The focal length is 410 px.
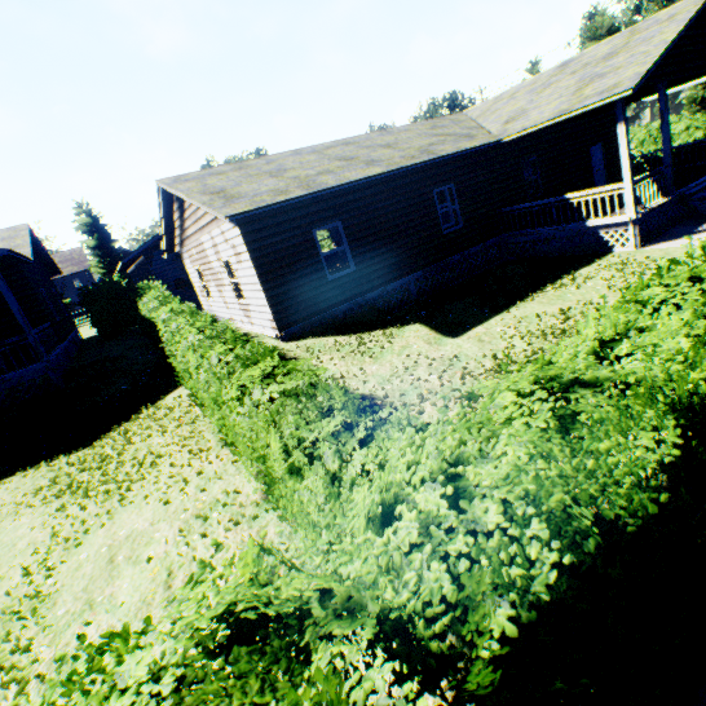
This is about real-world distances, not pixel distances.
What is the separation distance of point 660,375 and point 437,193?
55.4ft

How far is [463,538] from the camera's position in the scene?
2.18m

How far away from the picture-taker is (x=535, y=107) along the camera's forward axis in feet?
45.9

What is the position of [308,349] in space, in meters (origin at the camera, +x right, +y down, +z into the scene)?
(-1.23, -0.12, 11.62)

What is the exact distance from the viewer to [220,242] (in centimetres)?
1331

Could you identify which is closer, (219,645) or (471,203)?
(219,645)

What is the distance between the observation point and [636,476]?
237 cm

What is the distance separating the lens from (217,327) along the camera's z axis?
31.4 feet

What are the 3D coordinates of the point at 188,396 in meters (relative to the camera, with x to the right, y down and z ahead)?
(-4.11, 1.05, 10.54)

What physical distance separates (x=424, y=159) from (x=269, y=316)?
6765 mm

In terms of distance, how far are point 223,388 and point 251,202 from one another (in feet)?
19.5

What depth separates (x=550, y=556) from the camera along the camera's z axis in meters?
2.05

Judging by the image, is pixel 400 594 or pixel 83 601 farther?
pixel 83 601

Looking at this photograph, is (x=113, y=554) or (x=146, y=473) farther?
(x=146, y=473)

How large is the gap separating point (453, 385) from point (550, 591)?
5973 mm

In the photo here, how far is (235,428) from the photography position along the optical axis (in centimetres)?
691

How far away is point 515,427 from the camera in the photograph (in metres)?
2.87

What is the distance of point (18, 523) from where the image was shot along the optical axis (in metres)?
7.64

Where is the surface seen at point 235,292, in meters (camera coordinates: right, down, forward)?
(-4.05, -2.13, 14.45)

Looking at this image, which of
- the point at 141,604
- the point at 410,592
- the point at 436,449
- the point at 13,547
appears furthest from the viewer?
the point at 13,547

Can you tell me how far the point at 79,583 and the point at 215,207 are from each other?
831 centimetres

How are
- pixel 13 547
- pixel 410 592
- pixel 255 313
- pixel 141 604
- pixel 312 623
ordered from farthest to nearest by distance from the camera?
1. pixel 255 313
2. pixel 13 547
3. pixel 141 604
4. pixel 312 623
5. pixel 410 592

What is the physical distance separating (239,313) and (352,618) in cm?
1405
